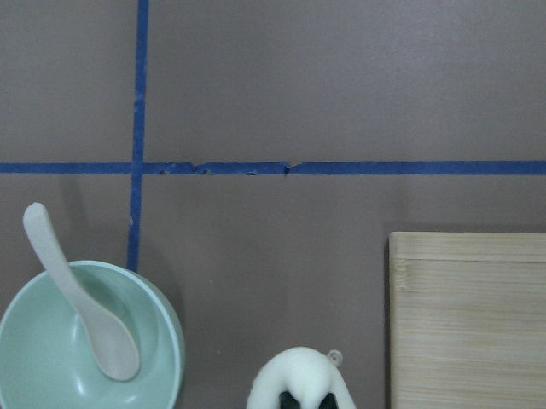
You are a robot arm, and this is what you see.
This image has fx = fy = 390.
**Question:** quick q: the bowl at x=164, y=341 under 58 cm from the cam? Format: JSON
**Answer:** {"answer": true}

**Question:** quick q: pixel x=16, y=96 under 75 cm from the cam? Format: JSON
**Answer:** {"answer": true}

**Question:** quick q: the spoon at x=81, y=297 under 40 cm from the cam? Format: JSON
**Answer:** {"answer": true}

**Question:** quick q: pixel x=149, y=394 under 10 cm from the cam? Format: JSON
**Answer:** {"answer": false}

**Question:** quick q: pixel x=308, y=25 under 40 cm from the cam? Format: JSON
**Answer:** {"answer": true}

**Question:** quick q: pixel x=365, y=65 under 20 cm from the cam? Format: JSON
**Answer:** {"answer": false}

